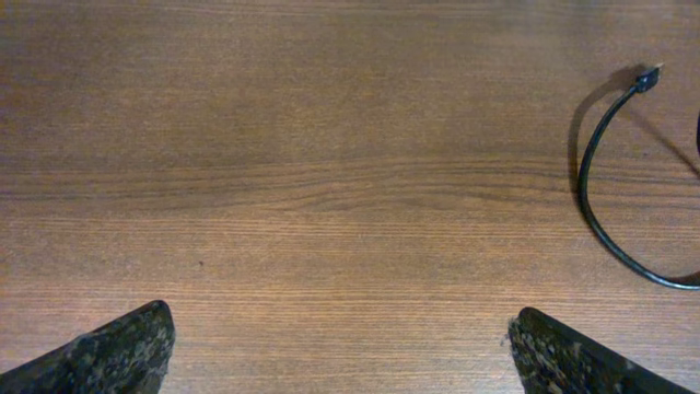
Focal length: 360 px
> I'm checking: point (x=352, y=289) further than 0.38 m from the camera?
Nope.
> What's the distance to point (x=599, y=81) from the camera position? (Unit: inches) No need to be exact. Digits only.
11
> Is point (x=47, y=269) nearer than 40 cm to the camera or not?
Yep.
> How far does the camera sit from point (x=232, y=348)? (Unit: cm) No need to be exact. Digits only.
23
